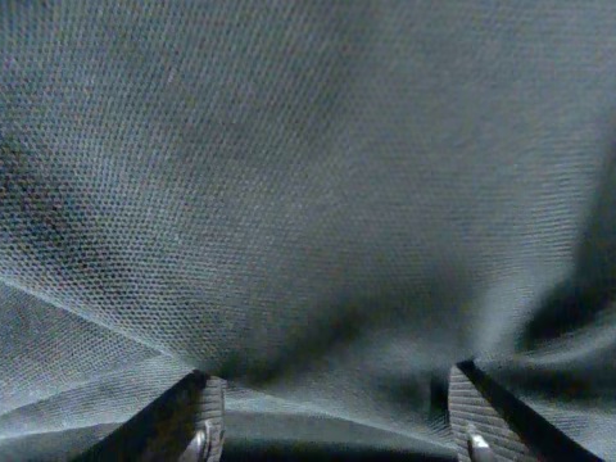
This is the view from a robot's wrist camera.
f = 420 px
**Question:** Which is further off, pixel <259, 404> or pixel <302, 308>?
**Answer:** Pixel <259, 404>

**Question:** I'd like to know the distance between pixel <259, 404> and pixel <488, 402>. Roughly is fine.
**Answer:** 6 centimeters

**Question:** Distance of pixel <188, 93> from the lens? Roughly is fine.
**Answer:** 7 centimeters

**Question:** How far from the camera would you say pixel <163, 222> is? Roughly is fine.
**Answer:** 8 centimeters

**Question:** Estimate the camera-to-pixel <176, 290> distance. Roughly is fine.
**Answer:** 8 centimeters

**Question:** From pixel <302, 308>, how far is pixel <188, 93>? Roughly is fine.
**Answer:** 5 centimeters

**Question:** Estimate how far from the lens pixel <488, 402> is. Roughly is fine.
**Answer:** 7 centimeters

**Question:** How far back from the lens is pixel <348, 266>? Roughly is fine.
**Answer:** 8 centimeters

